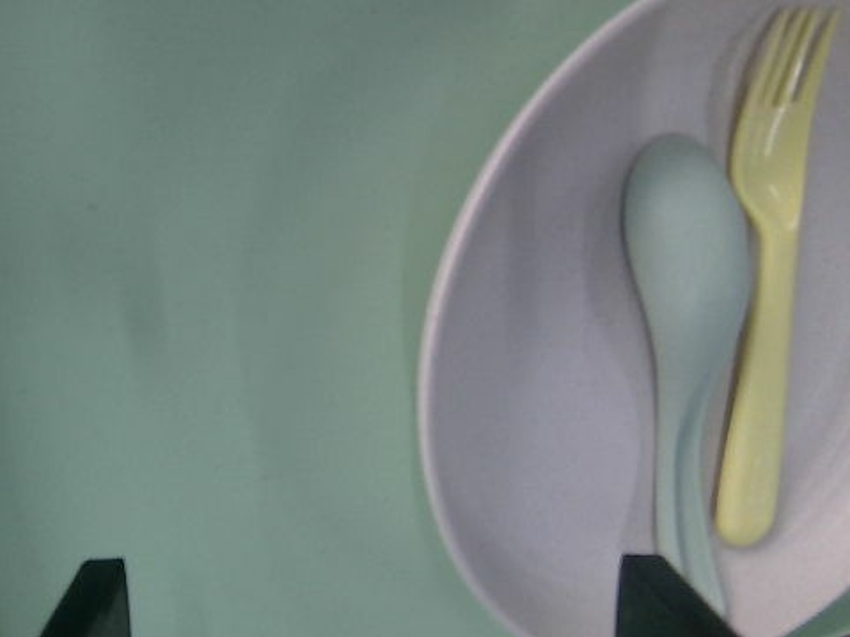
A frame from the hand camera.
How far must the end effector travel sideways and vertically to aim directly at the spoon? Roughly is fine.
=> Right 82 millimetres and up 67 millimetres
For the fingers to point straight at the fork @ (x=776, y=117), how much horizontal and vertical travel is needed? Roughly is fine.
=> Right 109 millimetres and up 94 millimetres
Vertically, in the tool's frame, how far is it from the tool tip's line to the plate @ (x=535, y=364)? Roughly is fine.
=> Up 29 millimetres
